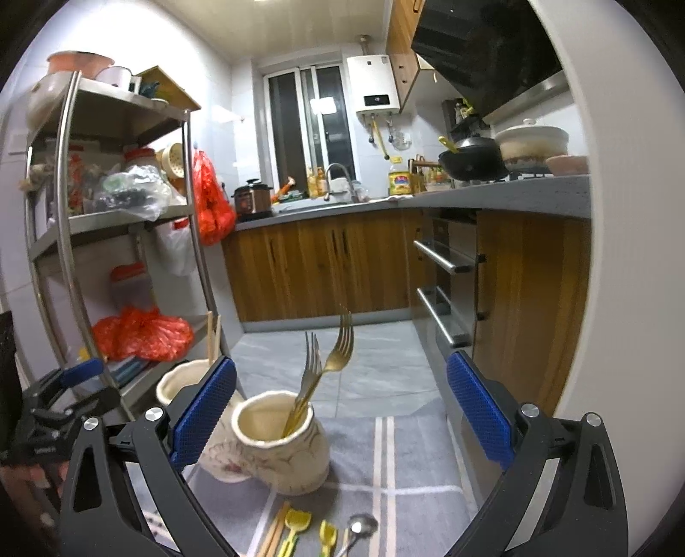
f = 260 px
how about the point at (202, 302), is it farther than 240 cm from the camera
No.
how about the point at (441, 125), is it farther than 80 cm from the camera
Yes.
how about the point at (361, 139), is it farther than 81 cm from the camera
Yes.
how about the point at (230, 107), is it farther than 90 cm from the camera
Yes.
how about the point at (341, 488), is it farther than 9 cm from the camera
Yes.
